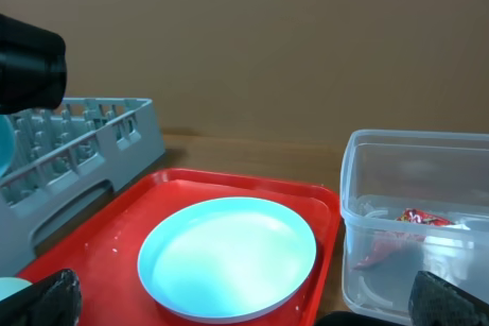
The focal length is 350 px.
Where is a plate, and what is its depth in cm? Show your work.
Location: (228, 253)
Opposite edges: (138, 260), (314, 260)
Size in the image = 314 - 138 = 176 px
Actual size ≈ 17.9 cm
Depth = focal length * actual size / size in the image = 350 * 17.9 / 176 = 35.6 cm
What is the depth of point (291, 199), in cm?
46.7
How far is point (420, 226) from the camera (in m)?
0.24
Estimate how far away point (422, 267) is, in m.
0.25
